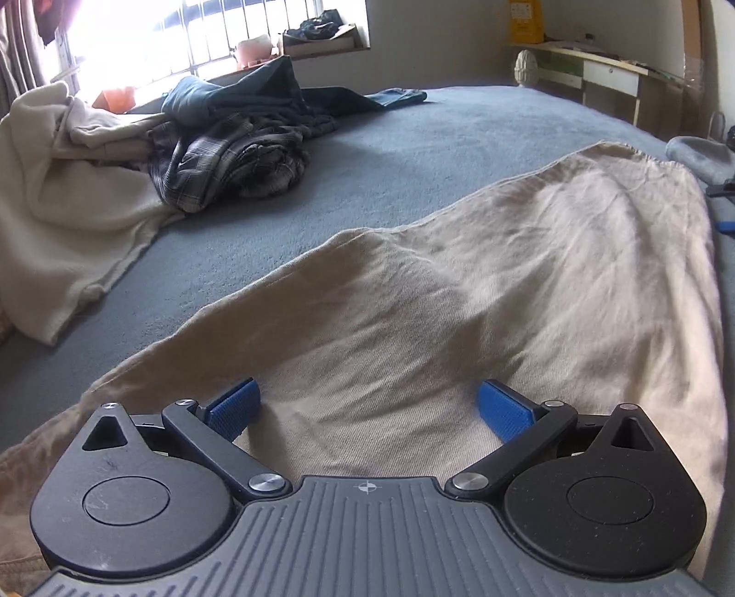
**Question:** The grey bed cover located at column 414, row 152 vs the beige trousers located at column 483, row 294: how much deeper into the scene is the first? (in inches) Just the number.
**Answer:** 8.8

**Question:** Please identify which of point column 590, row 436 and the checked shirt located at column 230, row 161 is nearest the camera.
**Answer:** point column 590, row 436

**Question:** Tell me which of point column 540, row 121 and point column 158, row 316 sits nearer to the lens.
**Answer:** point column 158, row 316

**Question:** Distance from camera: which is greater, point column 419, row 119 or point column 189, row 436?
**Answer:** point column 419, row 119

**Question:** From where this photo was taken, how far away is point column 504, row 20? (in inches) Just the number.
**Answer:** 47.7

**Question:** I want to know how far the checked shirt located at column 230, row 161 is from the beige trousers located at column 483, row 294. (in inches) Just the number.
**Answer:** 11.3

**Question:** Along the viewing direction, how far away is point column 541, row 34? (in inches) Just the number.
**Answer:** 44.5

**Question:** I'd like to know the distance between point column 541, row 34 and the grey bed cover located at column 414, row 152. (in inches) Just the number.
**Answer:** 60.8

